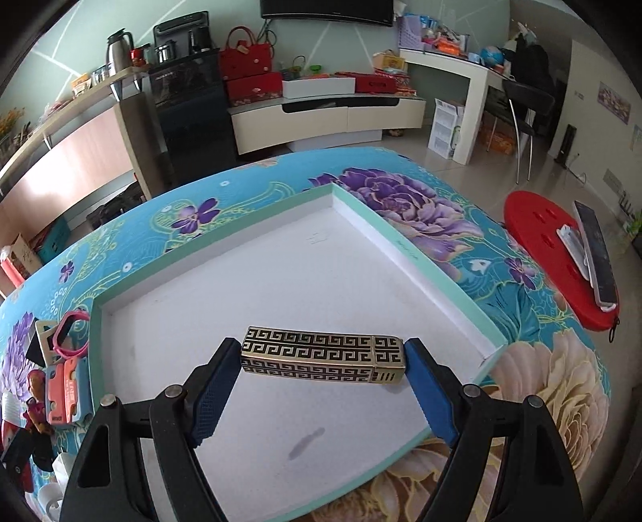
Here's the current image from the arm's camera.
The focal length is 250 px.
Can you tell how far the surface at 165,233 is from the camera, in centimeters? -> The camera is 25.9 cm from the surface at 165,233.
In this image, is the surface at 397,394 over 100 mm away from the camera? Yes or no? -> yes
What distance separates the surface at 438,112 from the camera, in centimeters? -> It's about 120.5 cm away.
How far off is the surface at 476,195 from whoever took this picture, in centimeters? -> Depth: 112.1 cm.
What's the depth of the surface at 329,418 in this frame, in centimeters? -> Roughly 14.1 cm.
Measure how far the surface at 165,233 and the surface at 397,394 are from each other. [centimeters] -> approx 30.0 cm
